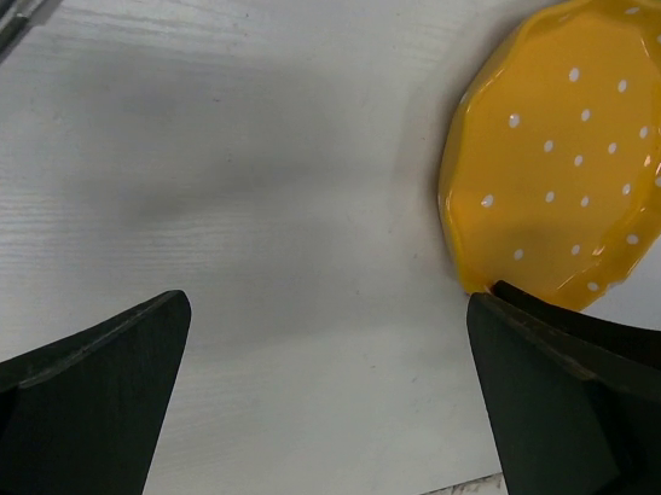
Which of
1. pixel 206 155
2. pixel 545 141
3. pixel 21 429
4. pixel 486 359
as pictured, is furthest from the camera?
pixel 545 141

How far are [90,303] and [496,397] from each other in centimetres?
17.4

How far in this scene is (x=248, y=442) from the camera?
0.890 feet

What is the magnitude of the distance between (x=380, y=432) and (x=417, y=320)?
3.27 inches

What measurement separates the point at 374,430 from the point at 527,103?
0.719 feet

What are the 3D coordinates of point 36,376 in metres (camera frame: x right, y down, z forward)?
(-0.051, 0.022, 0.082)

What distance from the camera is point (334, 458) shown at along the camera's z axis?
0.991 feet

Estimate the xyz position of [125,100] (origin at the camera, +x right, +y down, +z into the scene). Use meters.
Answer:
(-0.081, -0.058, 0.187)

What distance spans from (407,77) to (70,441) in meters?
0.203

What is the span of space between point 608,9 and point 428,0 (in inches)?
3.94

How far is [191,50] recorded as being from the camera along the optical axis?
0.189 meters

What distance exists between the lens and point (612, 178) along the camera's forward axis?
292 millimetres

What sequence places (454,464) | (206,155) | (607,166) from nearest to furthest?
1. (206,155)
2. (607,166)
3. (454,464)

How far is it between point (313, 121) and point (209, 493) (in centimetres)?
21.7

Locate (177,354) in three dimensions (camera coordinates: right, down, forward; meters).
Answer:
(-0.046, 0.032, 0.142)

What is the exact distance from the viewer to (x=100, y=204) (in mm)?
198

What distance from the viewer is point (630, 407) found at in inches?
2.57

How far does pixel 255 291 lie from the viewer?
23.8 centimetres

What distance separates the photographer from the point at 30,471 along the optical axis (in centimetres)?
7.7

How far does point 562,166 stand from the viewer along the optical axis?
274 millimetres

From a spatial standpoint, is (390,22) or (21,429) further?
(390,22)

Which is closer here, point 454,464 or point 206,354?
point 206,354

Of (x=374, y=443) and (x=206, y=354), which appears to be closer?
(x=206, y=354)
